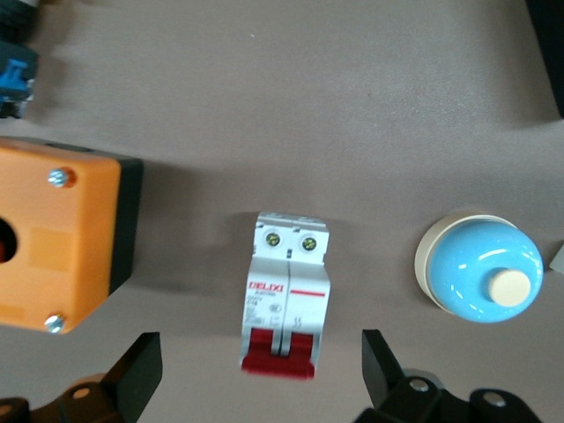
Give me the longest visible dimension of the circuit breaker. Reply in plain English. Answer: End to end, the circuit breaker spans about 7.6cm.
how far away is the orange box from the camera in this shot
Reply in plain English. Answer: The orange box is at a depth of 14.0cm.
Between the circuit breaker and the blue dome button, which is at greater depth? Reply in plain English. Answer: Between the circuit breaker and the blue dome button, the one lying at greater depth is the blue dome button.
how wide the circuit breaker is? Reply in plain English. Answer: Measured across, the circuit breaker comes to 3.5cm.
